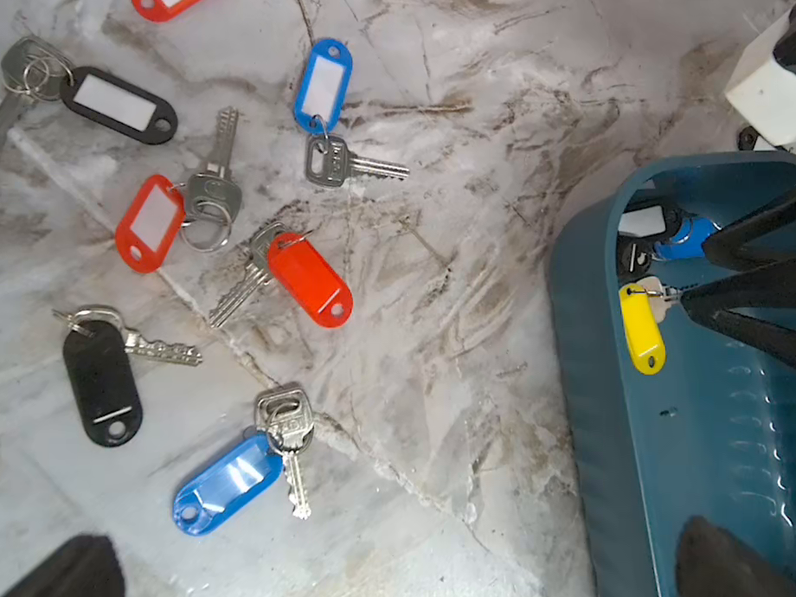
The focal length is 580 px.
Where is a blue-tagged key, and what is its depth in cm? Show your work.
Pixel: (319, 99)
Endpoints: (311, 133), (335, 39)
Size in pixels = sqrt((335 - 311)**2 + (133 - 39)**2) = 97 px
True size ~ 4.8 cm
Depth = focal length * true size / size in pixels = 580 * 4.8 / 97 = 28.7 cm
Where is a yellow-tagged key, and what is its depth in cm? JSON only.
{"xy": [648, 348], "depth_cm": 32.4}
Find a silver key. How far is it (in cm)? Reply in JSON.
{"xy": [37, 67], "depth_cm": 24.7}
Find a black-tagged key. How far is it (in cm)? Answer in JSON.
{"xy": [94, 344], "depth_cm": 23.6}
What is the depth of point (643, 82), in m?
0.360
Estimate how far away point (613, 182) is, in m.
0.341
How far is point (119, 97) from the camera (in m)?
0.253
